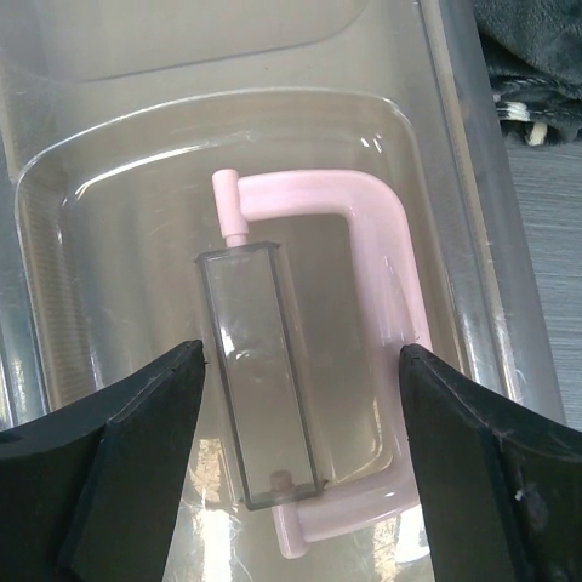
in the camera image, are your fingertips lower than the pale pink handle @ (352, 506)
no
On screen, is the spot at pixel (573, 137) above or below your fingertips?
above
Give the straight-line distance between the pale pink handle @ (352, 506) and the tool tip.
2 inches
